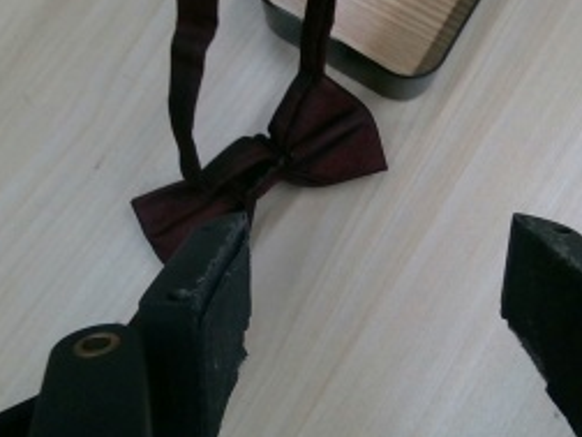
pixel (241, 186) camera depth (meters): 0.229
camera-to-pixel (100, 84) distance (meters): 0.263
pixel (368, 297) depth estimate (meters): 0.237
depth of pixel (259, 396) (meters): 0.235
